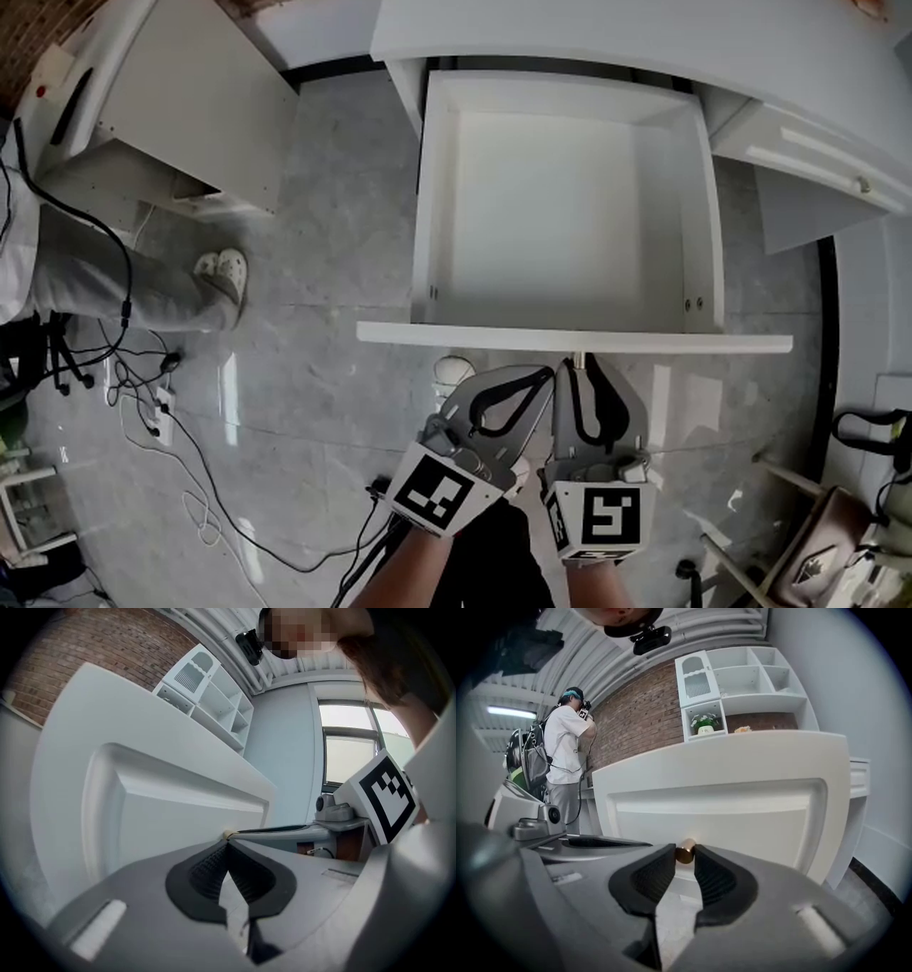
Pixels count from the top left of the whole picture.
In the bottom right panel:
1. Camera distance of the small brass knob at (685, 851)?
9.9 cm
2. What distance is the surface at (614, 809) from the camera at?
15.5 cm
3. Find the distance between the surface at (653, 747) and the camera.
115.2 cm
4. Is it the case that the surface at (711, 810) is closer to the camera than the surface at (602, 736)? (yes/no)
yes
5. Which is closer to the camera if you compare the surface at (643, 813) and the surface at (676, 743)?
the surface at (643, 813)
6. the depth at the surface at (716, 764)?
9.7 cm
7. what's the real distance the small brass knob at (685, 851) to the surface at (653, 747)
124.2 cm
